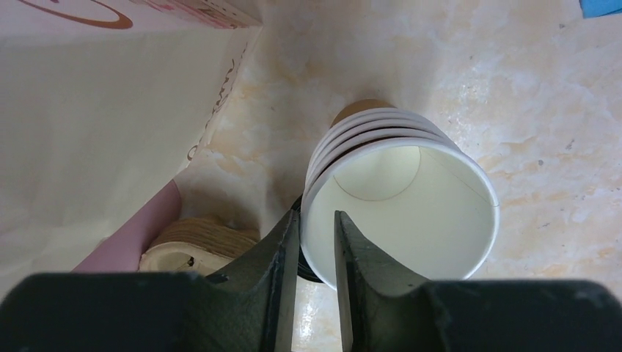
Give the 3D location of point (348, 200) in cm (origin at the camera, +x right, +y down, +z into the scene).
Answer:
(2.2, 1.7, 22.4)

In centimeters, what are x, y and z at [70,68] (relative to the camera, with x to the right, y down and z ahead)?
(-5.5, -2.4, 7.0)

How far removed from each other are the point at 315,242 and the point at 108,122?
0.325 ft

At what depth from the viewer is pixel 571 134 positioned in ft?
0.860

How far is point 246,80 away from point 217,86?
7.2 cm

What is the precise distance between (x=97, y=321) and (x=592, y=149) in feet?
1.149

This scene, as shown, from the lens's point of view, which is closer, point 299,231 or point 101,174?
point 101,174

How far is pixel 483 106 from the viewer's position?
0.841 ft

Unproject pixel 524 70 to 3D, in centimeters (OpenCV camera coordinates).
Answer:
(16.1, -8.2, 24.2)

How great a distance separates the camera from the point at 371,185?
22.6 cm

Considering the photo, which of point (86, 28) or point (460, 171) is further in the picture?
point (460, 171)

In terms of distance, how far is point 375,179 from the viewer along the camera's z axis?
225 millimetres

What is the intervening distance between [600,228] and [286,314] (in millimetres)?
338

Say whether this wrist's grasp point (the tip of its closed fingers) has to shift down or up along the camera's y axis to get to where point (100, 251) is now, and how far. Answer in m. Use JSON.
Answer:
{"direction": "down", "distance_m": 0.033}

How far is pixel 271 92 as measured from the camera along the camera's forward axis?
0.261m

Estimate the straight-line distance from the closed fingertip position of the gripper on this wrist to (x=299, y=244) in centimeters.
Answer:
1.6

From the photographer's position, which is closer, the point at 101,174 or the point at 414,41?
the point at 101,174

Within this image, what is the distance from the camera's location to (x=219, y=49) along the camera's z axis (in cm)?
15.8

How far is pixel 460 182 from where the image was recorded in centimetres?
16.2

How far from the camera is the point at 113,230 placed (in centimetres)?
15.7

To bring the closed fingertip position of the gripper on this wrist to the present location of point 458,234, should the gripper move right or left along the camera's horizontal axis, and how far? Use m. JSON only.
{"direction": "right", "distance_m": 0.072}

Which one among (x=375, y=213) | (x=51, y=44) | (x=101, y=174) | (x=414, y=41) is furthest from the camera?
(x=414, y=41)

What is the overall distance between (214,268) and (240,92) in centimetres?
14.3

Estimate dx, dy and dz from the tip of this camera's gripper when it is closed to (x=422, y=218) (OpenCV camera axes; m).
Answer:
(0.064, 0.007, 0.042)

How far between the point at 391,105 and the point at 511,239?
186 millimetres

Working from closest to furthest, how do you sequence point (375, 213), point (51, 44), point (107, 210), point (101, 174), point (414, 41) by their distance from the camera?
1. point (51, 44)
2. point (101, 174)
3. point (107, 210)
4. point (375, 213)
5. point (414, 41)

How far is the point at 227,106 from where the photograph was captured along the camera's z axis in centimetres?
26.8
